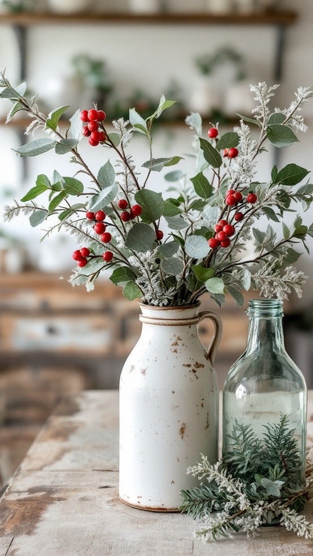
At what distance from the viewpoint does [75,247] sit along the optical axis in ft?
9.68

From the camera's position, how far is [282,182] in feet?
2.35

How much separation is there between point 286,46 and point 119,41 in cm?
80

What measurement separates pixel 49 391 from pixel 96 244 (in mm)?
2105

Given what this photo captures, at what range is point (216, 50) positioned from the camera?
289cm

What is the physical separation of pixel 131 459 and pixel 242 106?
2.26m

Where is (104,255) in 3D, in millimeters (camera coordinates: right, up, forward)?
(-62, 27, 721)

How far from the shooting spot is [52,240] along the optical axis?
288 centimetres

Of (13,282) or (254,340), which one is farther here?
(13,282)

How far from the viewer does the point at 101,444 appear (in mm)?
1076

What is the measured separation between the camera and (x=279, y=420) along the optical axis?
0.77m

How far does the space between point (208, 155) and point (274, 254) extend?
152 millimetres

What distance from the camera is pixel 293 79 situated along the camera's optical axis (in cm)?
293

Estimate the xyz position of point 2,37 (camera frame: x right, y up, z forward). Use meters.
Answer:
(-0.74, 1.15, 2.90)

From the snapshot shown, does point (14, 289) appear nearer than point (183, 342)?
No

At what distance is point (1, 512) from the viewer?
0.78m

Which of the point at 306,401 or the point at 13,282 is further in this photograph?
the point at 13,282

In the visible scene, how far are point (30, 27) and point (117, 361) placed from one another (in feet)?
5.32

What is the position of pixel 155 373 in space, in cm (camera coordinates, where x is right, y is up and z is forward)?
(0, -12, 76)

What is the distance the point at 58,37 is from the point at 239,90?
0.90 metres

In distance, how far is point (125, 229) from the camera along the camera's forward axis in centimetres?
72
